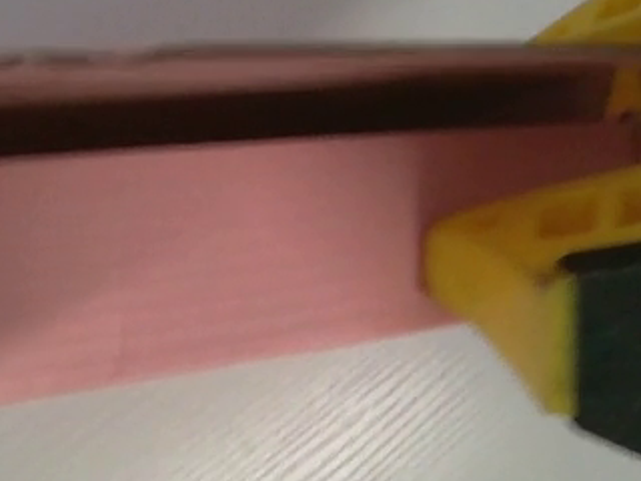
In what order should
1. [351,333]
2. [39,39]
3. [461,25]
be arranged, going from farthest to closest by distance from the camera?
[461,25], [39,39], [351,333]

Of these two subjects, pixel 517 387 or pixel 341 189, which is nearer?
pixel 341 189

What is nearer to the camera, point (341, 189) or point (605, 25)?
point (341, 189)

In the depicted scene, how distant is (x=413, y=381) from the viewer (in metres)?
0.28

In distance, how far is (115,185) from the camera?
0.397 ft

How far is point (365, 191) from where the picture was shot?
5.51 inches

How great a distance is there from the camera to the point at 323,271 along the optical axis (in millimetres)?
140

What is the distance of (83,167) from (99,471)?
14.1 cm

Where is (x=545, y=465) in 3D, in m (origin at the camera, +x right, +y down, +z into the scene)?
(0.085, 0.086, 0.307)

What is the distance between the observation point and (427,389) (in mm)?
281

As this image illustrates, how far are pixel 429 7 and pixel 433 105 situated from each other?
138 millimetres

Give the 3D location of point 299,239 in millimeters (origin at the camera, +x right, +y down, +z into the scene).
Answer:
(-4, 0, 137)

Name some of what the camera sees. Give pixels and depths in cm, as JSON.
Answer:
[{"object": "paper box", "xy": [209, 261], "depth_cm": 13.0}]

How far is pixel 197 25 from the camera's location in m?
0.24

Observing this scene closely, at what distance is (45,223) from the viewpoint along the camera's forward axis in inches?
4.60

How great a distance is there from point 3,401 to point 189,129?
0.178 ft

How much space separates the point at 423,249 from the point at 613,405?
1.63 inches

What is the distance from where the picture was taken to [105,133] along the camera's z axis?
0.419 ft
